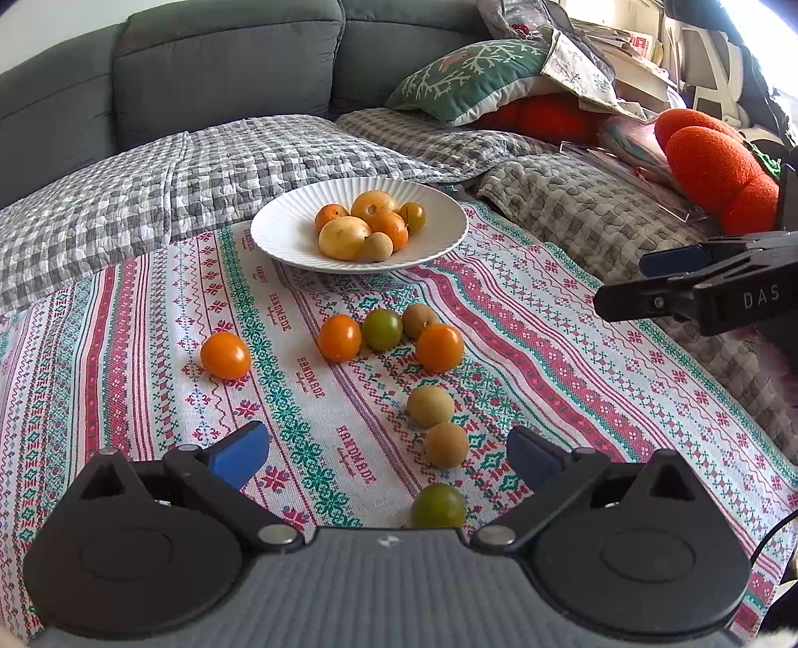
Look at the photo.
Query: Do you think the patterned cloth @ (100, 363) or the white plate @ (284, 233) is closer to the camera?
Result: The patterned cloth.
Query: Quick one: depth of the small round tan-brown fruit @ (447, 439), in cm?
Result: Roughly 19.7 centimetres.
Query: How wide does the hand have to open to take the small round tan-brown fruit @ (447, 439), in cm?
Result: Roughly 2.4 centimetres.
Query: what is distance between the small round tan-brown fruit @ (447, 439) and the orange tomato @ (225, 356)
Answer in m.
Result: Roughly 0.154 metres.
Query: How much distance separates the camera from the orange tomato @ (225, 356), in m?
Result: Roughly 0.236 metres.
